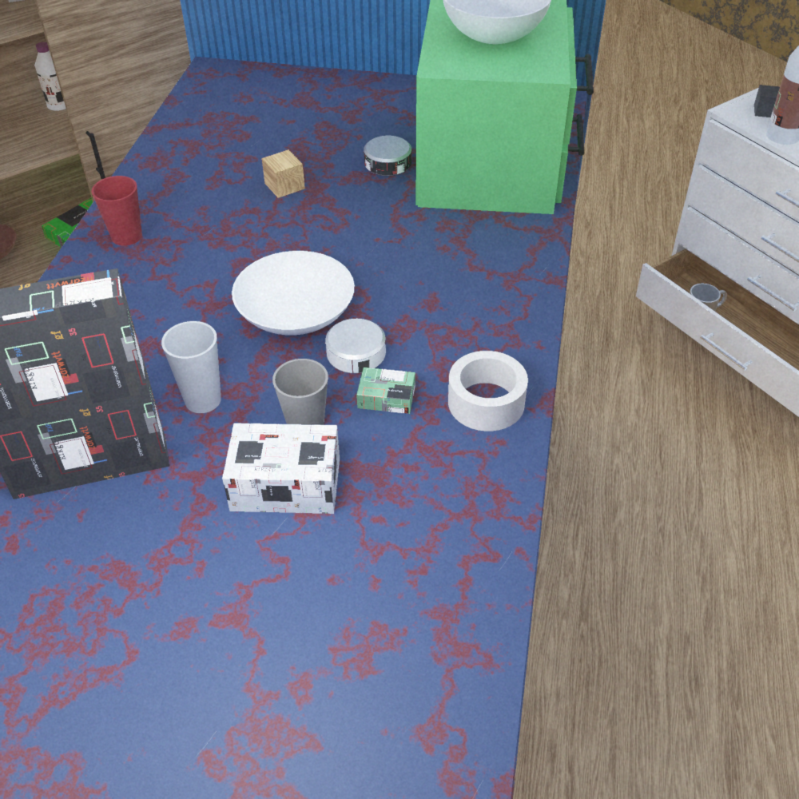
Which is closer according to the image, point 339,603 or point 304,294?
point 339,603

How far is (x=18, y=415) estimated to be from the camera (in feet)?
3.632

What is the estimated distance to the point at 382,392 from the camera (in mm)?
1287

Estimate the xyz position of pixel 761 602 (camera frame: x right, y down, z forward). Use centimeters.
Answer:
(80.0, 44.9, 210.9)

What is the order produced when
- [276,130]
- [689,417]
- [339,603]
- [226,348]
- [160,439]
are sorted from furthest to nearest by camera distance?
[689,417] → [276,130] → [226,348] → [160,439] → [339,603]

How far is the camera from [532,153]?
153.1 centimetres

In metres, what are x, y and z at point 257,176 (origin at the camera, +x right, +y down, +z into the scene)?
(-0.252, -0.397, 1.697)

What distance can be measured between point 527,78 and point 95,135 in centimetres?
122.9

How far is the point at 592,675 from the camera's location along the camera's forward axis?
6.538 ft

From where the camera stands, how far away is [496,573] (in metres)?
1.122

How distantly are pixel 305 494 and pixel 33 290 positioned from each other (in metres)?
0.386

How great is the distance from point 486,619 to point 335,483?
25.4 cm

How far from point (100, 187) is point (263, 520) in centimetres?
67.5

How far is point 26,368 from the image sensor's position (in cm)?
106.3

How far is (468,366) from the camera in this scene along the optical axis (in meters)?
1.301

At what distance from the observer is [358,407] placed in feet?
4.276

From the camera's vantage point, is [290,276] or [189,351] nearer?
[189,351]
